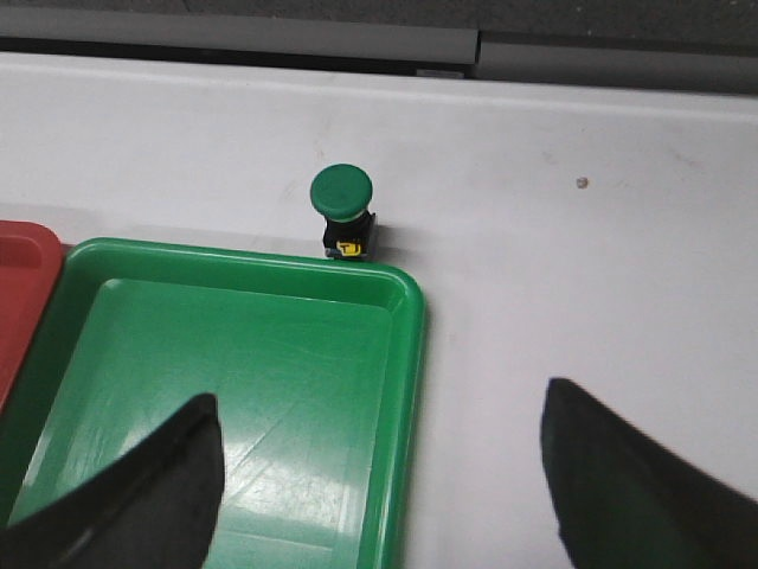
(1) Judging by the camera view, is the green button farther away than 300 mm from the gripper's fingertips, straight-line?
[A] Yes
[B] No
Solution: B
(2) From the camera's perspective, does the red tray near 30,248 sit right or left of the hand?
[A] right
[B] left
Solution: B
